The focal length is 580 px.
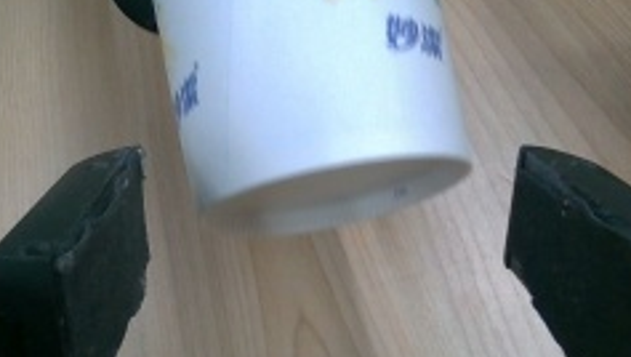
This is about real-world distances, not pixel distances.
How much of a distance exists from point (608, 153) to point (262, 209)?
14.1cm

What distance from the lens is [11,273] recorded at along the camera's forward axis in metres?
0.064

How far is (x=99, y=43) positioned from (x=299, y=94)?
18.4cm

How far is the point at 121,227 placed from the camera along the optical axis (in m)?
0.085

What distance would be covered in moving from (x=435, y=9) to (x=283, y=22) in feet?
0.108

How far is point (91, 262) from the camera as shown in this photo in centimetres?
7.3

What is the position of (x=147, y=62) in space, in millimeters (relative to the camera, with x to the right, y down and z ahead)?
(-72, -50, 243)

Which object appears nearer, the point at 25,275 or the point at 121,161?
the point at 25,275

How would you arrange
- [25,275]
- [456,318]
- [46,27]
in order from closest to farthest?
[25,275], [456,318], [46,27]

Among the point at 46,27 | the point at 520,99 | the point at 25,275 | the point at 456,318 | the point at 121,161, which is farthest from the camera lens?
the point at 46,27

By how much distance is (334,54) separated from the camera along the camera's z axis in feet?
0.329

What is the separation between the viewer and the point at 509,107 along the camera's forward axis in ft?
0.702

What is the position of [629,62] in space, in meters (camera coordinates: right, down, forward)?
(0.115, -0.043, 0.218)

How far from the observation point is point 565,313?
0.088 metres

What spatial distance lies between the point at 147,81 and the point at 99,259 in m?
0.175

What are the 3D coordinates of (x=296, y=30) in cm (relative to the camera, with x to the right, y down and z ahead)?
(-0.3, -2.6, 10.0)

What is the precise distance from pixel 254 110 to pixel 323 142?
1.3 centimetres

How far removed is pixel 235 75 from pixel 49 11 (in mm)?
207

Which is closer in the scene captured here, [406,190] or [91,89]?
[406,190]

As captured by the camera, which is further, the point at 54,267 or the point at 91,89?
the point at 91,89

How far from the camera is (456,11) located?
0.238 meters

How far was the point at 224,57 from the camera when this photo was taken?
102 mm

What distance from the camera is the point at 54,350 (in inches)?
2.66
